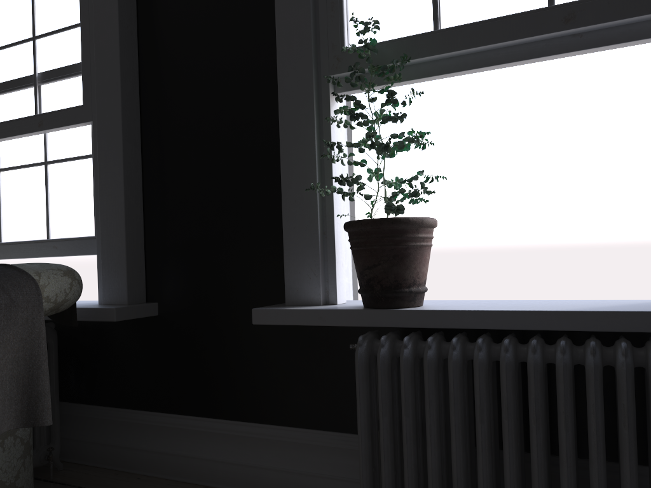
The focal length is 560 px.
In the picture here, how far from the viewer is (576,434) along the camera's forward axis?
212cm

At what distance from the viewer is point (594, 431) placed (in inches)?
68.6

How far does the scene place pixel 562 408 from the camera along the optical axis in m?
1.78

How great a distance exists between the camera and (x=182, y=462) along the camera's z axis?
9.46 feet

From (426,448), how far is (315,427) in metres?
0.61

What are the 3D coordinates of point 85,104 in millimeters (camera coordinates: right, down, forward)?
(-1303, -819, 3061)

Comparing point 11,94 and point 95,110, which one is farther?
point 11,94

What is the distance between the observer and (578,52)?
2069 millimetres

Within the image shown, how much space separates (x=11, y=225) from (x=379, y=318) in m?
2.53

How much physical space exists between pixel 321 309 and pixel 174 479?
1.37 meters

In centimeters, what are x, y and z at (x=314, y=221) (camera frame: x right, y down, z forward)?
(-5, -15, 243)

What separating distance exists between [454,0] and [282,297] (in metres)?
1.47

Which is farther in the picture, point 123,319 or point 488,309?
point 123,319

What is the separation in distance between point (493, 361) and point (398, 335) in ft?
1.20

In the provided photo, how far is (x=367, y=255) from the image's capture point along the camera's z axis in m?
2.14

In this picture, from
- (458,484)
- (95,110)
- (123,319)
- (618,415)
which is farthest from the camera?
(95,110)

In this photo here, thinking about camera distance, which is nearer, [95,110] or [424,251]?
[424,251]

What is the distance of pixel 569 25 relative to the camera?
2019 millimetres

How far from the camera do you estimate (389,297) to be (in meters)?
2.13

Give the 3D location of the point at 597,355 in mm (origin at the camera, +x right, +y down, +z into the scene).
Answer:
(851, 313, 1760)

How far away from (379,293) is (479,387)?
1.64 feet

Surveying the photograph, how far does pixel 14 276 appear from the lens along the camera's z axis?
1945 millimetres

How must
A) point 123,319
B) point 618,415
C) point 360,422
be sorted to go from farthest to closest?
point 123,319 > point 360,422 > point 618,415
